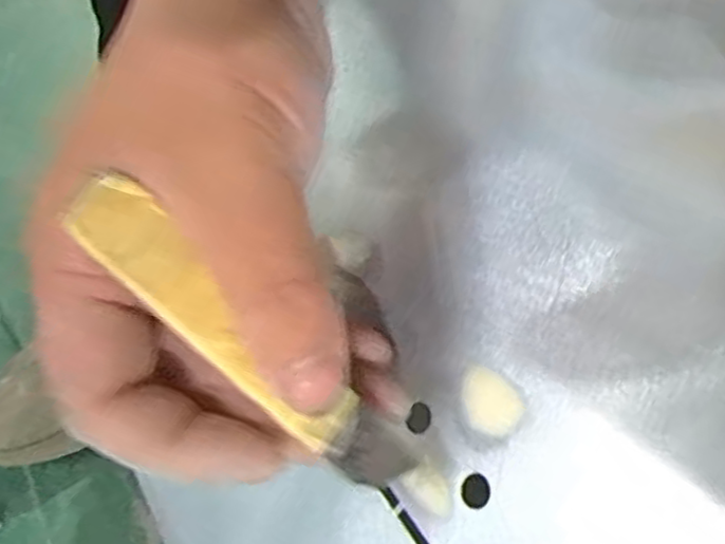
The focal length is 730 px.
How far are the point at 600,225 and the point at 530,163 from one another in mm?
31

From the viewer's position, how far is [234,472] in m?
0.171

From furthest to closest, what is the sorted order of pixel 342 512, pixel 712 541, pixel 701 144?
pixel 342 512
pixel 701 144
pixel 712 541

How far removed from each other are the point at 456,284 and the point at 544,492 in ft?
0.212

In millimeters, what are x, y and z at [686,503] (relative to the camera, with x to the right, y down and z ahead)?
(72, 52, 163)

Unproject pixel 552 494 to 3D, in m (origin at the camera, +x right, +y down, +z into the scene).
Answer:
(0.048, 0.057, 0.185)

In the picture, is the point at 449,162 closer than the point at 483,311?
No

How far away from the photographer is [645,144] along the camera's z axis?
0.191 meters

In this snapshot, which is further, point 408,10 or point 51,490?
point 51,490

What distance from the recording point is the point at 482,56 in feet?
0.767

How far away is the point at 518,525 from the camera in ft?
0.623

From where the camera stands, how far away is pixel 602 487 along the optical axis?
17.7cm

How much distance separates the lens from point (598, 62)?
205 millimetres

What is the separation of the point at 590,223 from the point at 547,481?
0.225 feet

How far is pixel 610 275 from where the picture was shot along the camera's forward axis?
0.619ft

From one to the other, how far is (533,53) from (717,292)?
9.2cm

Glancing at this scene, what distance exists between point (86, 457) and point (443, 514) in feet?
1.304

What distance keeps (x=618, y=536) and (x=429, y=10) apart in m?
0.181

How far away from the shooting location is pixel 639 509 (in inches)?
6.71

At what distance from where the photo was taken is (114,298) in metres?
0.172

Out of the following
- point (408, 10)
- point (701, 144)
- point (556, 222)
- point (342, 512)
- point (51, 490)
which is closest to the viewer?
point (701, 144)

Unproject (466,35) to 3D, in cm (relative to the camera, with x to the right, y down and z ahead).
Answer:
(3.5, -7.9, 24.2)
